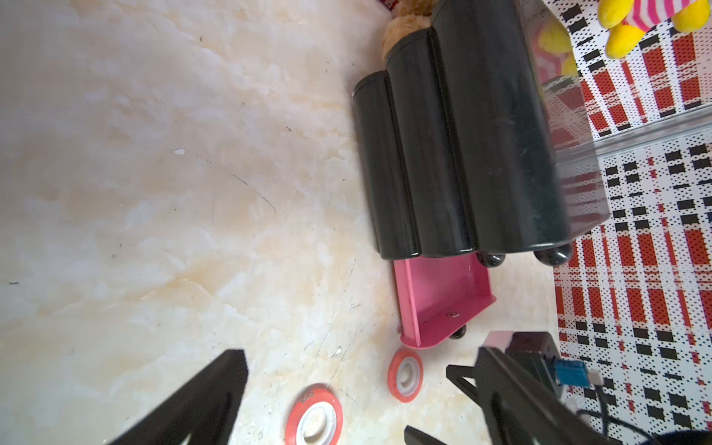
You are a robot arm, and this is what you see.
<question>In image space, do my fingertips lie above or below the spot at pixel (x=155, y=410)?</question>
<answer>above</answer>
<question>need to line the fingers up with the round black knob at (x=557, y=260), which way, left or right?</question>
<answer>right</answer>
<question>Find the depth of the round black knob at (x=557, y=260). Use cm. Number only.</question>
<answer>22.3</answer>
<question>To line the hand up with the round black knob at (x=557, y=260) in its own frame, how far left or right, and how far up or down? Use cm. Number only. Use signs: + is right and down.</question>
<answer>17.9, 4.3</answer>
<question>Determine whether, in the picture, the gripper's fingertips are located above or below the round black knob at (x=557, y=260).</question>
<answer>below</answer>
